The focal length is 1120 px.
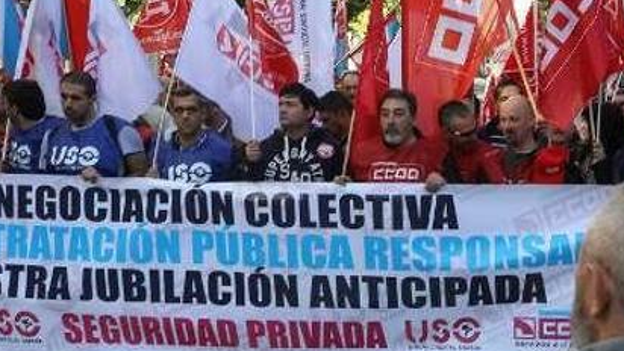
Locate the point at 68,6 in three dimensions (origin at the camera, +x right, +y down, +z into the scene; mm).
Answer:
(-1558, -1085, 7537)

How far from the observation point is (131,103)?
8081 mm

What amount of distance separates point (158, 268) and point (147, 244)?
0.52 ft

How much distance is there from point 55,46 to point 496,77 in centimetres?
713

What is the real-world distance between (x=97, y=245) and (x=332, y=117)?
1803mm

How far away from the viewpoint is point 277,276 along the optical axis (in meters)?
6.70

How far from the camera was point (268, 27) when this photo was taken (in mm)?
9166

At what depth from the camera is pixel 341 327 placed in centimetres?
661

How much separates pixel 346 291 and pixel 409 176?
2.55ft

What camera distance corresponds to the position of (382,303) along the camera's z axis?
656 cm

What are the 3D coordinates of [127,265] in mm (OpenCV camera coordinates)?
(-1101, 547, 6886)

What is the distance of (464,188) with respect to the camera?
6444 millimetres

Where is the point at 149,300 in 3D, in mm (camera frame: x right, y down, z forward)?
(-978, 759, 6888)

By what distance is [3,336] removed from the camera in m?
7.16

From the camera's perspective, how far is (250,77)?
836 centimetres

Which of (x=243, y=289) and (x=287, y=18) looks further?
(x=287, y=18)

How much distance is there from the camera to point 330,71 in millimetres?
9123

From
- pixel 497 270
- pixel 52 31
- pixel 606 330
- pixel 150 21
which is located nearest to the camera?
pixel 606 330

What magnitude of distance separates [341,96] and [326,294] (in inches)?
67.0

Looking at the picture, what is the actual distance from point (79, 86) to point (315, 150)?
1.46 metres

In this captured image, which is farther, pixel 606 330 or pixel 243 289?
pixel 243 289

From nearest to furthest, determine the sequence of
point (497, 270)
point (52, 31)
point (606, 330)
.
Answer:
point (606, 330) < point (497, 270) < point (52, 31)

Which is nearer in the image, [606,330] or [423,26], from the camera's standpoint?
[606,330]
